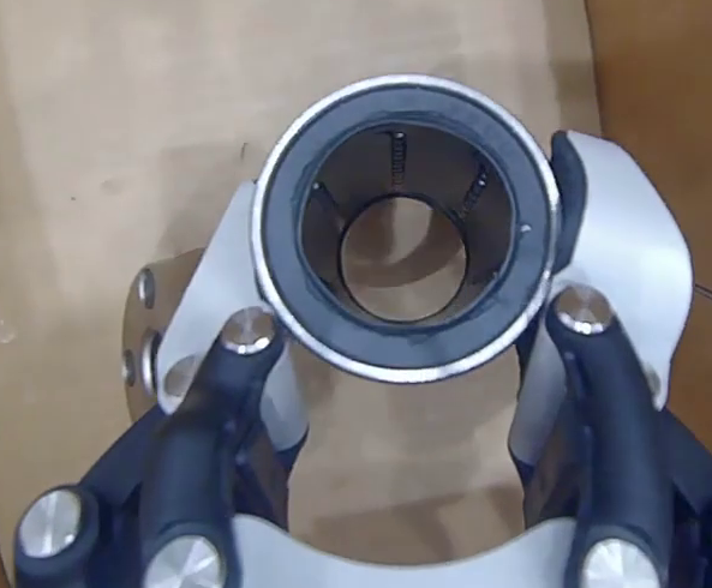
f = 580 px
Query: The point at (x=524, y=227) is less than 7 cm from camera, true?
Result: No
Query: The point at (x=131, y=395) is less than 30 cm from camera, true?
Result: Yes
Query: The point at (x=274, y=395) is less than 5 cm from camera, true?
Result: No
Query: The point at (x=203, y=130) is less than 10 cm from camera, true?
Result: No
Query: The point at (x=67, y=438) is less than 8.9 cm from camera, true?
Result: No
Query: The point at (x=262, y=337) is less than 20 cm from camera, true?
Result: Yes
